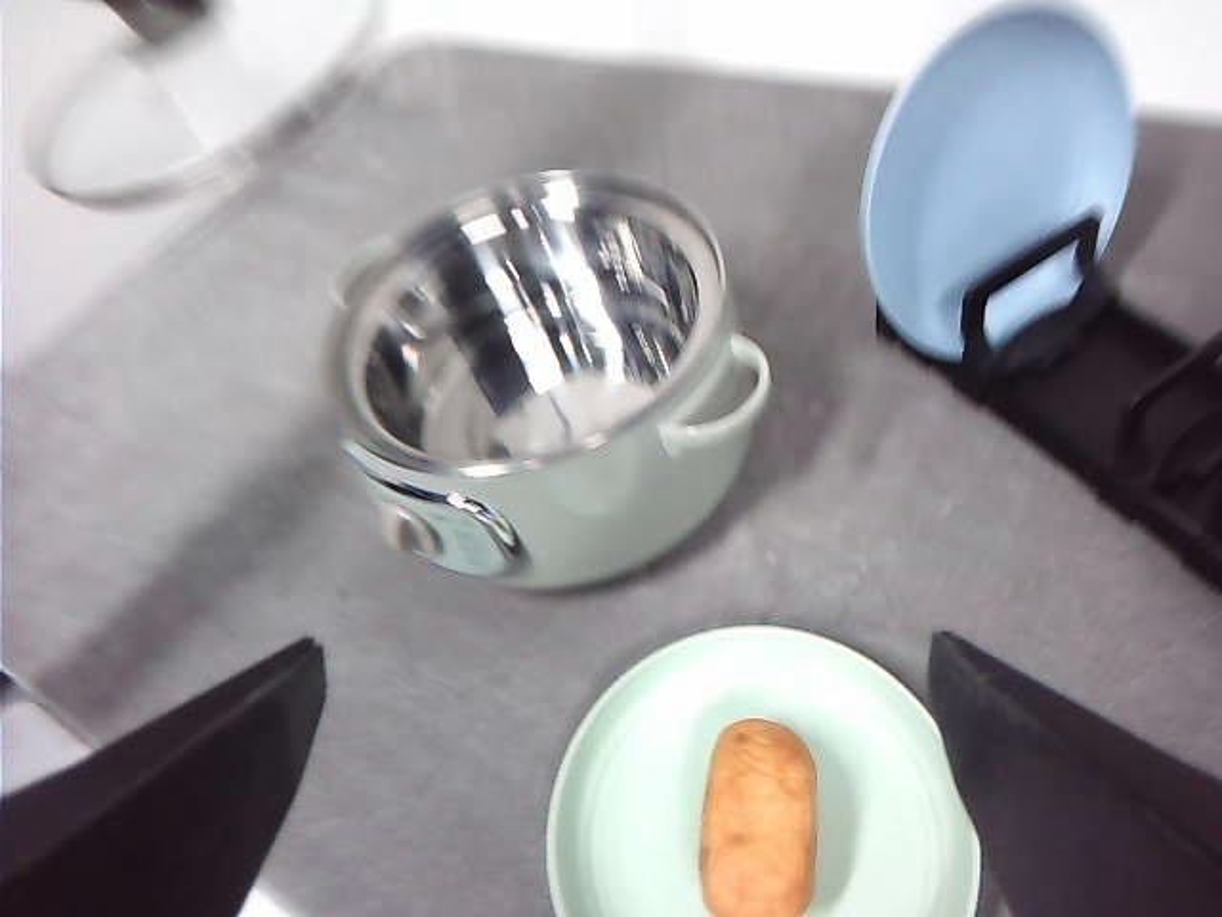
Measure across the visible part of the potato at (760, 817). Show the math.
Real size ≈ 4.9 cm
Endpoints: (703, 817), (814, 817)
Size in pixels = 814 - 703 = 111 px
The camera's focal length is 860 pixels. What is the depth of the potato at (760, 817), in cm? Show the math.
Depth = focal length · real size / size in pixels = 860 · 4.9 / 111 = 38.0 cm
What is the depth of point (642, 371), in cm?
59.6
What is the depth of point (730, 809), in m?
0.386
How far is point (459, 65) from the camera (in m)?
0.993
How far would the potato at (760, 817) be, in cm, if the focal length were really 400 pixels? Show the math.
Depth = focal length · real size / size in pixels = 400 · 4.9 / 111 = 17.7 cm
